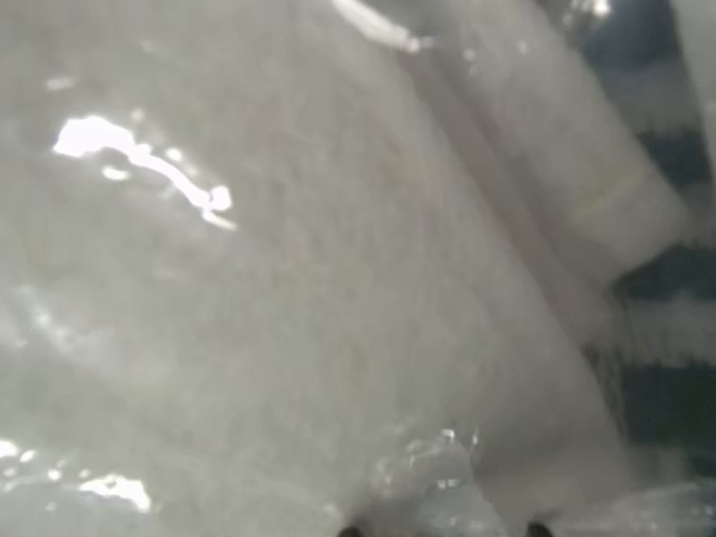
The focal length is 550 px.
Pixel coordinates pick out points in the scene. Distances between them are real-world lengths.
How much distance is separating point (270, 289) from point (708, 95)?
62 mm

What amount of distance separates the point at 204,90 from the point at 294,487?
0.058m

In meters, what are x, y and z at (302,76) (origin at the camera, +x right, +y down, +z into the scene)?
(-0.006, -0.021, 0.066)

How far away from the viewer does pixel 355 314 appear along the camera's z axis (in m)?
0.078

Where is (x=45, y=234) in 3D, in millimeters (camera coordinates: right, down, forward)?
(-38, -4, 77)

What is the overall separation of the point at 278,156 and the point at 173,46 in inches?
0.62

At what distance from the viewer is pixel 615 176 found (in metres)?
0.070

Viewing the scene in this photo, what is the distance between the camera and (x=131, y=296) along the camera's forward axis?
80mm

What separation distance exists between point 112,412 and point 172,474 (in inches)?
0.50

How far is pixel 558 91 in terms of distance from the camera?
6.7 cm

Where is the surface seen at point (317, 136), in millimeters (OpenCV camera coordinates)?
(-4, -15, 68)

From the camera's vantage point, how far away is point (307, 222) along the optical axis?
7.2 centimetres

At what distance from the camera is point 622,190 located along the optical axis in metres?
0.071

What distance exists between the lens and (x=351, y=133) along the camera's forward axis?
0.068 m

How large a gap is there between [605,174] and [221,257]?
0.052m

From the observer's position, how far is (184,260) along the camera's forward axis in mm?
76

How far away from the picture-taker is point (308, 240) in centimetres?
7.3

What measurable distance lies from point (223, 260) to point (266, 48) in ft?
0.084
